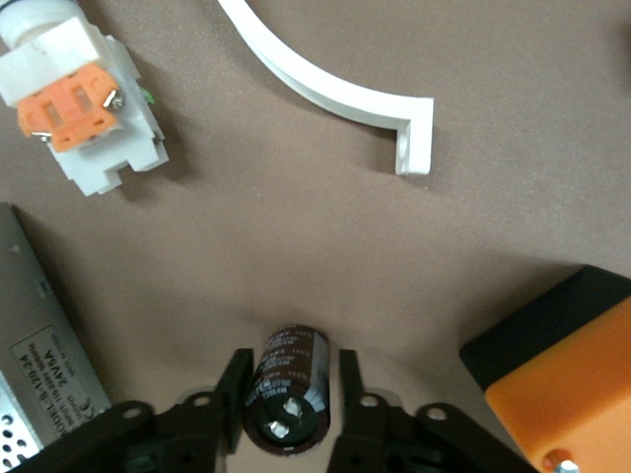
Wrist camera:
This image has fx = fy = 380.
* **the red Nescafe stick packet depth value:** Not in the image
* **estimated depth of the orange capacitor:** Not in view
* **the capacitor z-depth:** 12 cm
